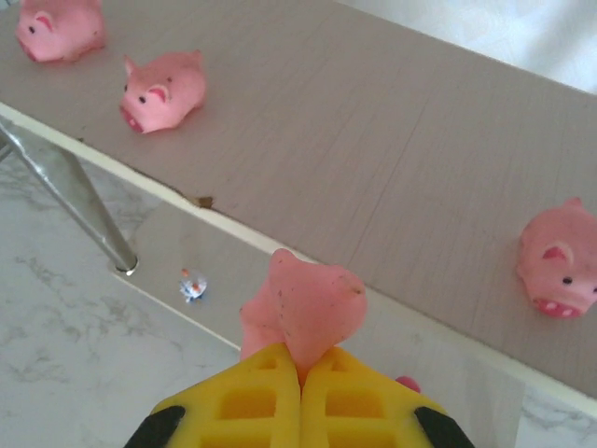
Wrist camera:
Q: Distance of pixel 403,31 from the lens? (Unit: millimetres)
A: 258 millimetres.
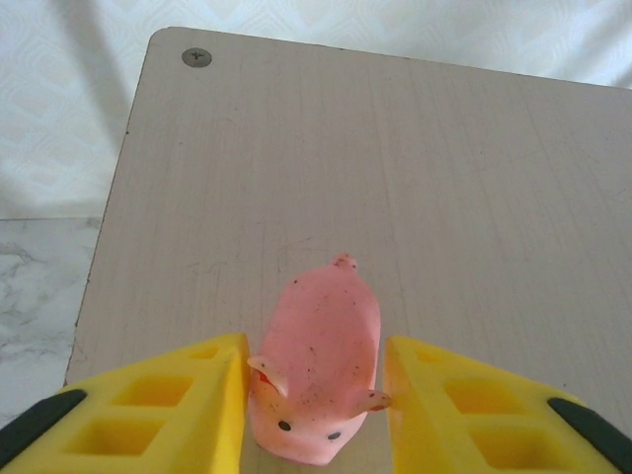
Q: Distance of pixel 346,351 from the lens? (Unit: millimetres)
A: 86 millimetres.
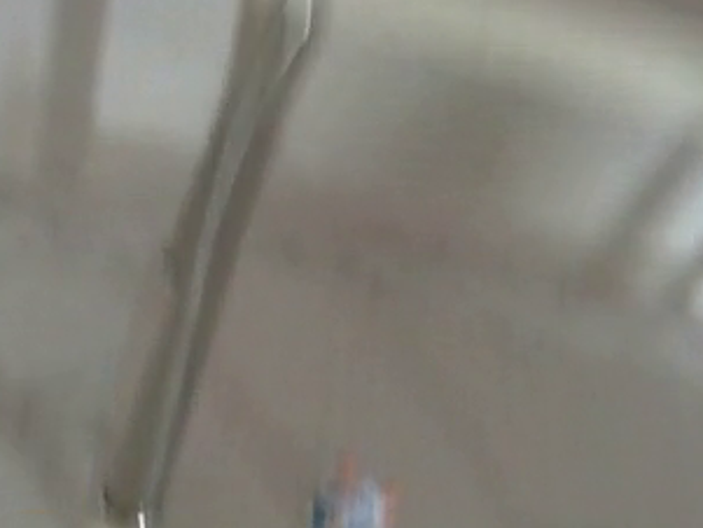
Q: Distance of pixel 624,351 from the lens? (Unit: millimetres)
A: 706 millimetres.
